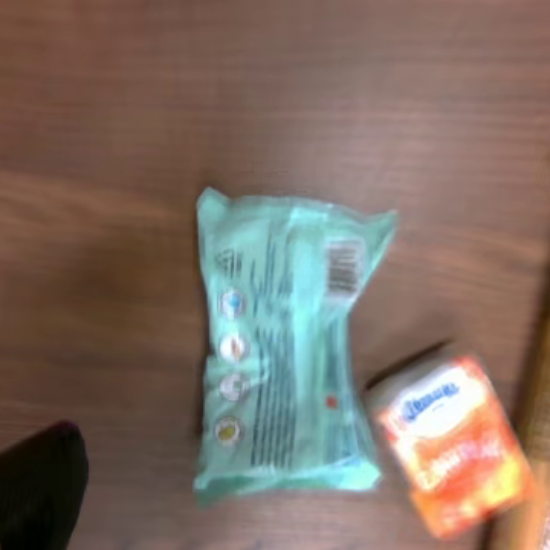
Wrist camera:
**From this vantage point, how far off is the orange packet at pixel 439,414, in centimeters? No need to be exact. Use a full sentence.**
The distance between the lens and the orange packet at pixel 439,414 is 22 centimetres.

**Would lining up on the orange packet at pixel 439,414 mean heading right? True or false?**
True.

**does the gripper need to shift left to line up with the teal packet at pixel 294,251
True or false?**
True.

